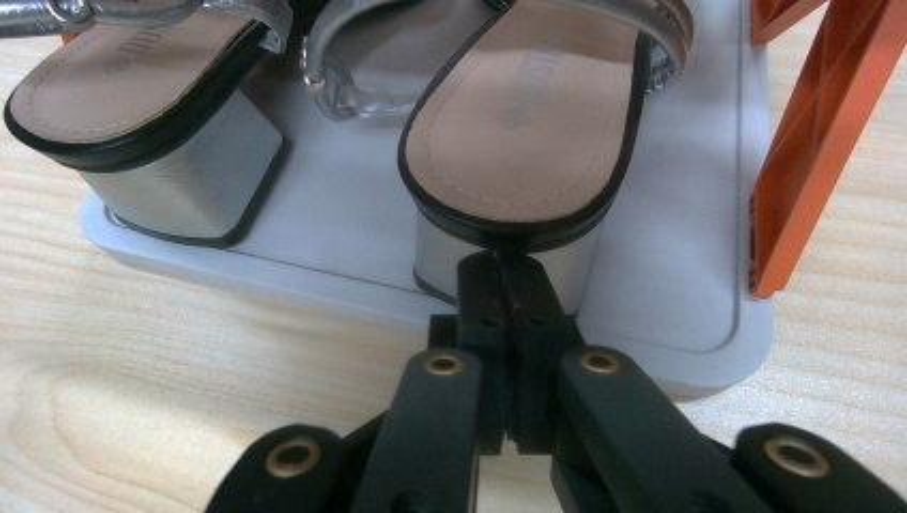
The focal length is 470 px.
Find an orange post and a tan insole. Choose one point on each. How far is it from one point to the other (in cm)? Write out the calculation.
Orange post: pixel (861, 37), depth ≈ 10.6 cm
Tan insole: pixel (514, 140), depth ≈ 10.3 cm
Offset in the image plane ≈ 8.3 cm
Depth offset = 10.6 - 10.3 = 0.3 cm
Distance = sqrt(offset in the image plane^2 + depth offset^2) = sqrt(8.3^2 + 0.3^2) = 8.3 cm
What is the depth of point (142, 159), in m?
0.123
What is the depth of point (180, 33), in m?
0.135
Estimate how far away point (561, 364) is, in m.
0.070
